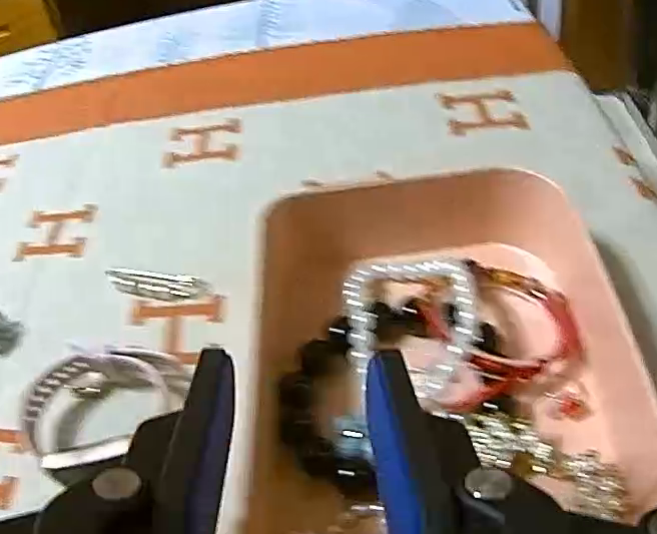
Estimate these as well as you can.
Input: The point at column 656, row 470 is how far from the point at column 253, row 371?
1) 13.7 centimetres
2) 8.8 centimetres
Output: 1
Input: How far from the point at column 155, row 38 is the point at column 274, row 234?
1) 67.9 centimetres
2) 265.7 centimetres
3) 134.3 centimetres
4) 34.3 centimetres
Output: 4
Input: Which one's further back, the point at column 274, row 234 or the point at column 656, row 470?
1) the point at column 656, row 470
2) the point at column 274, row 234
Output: 2
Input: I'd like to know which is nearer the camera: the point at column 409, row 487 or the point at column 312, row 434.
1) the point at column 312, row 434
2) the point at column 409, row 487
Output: 2
